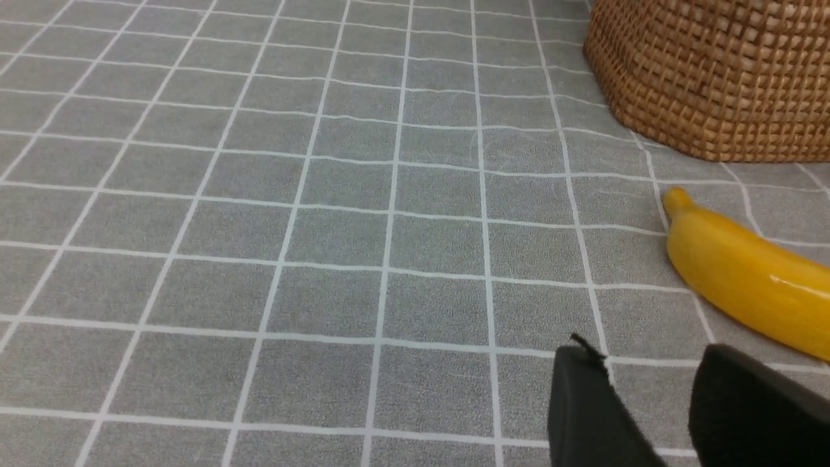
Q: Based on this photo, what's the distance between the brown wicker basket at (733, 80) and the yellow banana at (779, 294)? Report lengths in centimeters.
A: 12.8
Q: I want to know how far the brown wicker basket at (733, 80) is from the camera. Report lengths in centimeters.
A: 30.7
